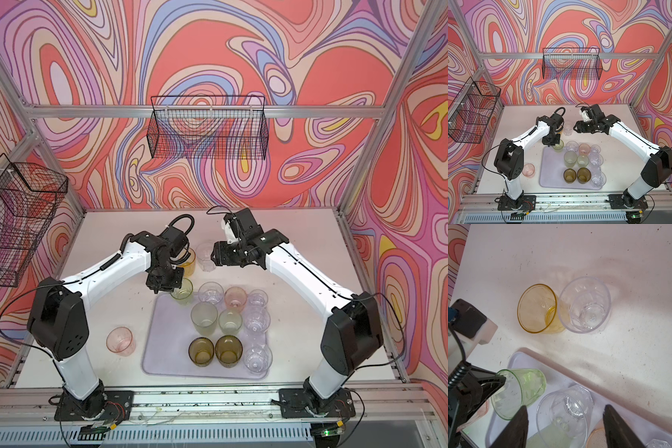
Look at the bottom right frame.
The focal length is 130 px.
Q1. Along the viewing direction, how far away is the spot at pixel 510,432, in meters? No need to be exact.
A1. It's 0.07 m away.

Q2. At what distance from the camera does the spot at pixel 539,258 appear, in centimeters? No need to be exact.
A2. Around 37 cm.

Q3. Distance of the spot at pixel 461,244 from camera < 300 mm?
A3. No.

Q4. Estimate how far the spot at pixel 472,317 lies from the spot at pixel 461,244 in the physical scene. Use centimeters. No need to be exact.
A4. Estimated: 57 cm.

